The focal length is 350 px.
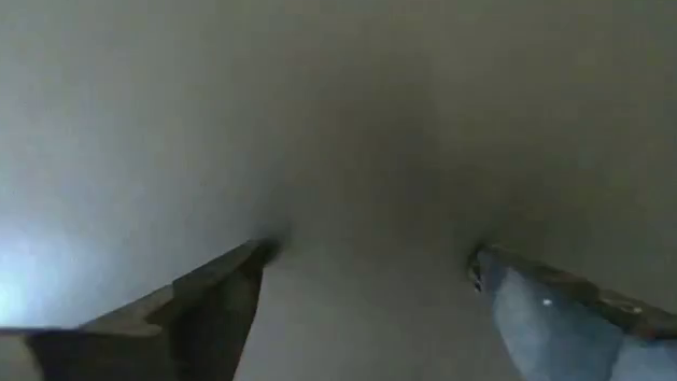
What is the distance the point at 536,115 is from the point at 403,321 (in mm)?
72

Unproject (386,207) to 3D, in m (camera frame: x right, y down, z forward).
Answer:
(0.014, 0.005, 0.101)

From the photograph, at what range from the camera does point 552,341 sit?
0.241 ft

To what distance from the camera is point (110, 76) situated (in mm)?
95

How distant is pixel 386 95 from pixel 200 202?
0.202 feet

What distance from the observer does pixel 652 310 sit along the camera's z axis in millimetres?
64

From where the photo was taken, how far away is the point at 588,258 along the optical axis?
103mm

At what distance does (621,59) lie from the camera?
3.53 inches

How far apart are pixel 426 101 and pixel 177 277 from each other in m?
0.092

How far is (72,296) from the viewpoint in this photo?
0.366 ft

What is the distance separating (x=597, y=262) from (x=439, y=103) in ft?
0.223

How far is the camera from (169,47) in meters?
0.093

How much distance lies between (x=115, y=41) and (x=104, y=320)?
7.3cm

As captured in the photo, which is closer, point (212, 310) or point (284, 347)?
point (212, 310)

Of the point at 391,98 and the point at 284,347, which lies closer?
the point at 391,98

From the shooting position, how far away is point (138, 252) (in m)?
0.107

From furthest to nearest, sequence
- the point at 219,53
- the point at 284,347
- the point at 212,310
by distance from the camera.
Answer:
the point at 284,347, the point at 219,53, the point at 212,310

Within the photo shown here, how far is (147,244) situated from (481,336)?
10.8 cm

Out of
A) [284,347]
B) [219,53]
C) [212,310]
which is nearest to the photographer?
[212,310]

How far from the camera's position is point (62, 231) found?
0.107m

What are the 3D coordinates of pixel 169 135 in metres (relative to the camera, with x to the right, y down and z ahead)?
(-0.047, -0.016, 0.098)

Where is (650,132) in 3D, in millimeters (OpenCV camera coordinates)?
(85, -16, 93)
